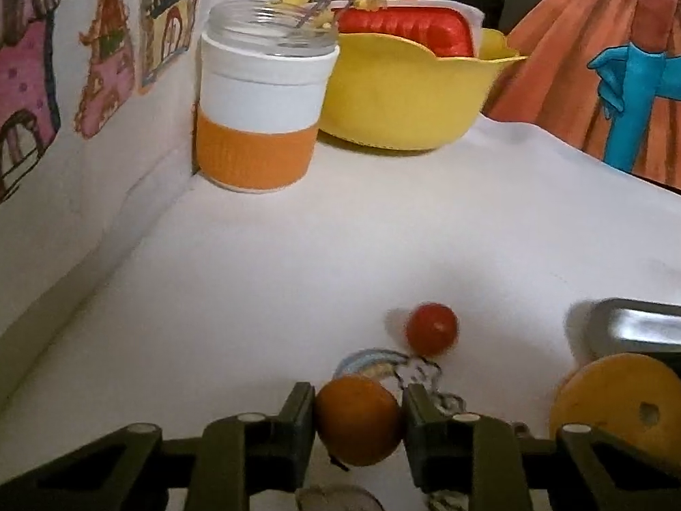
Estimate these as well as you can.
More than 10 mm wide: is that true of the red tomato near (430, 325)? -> yep
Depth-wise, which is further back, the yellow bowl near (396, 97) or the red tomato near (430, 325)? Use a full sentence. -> Looking at the yellow bowl near (396, 97) and the red tomato near (430, 325), the one further back is the yellow bowl.
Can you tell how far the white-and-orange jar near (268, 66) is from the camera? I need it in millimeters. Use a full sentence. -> From the viewpoint of this photo, the white-and-orange jar near (268, 66) is 253 mm away.
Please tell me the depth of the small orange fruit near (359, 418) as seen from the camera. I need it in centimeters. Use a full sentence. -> The estimated depth of the small orange fruit near (359, 418) from the camera is 13.9 cm.
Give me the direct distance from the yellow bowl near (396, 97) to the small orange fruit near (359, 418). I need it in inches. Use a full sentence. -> In the real scene, the yellow bowl near (396, 97) and the small orange fruit near (359, 418) are separated by 9.9 in, point to point.
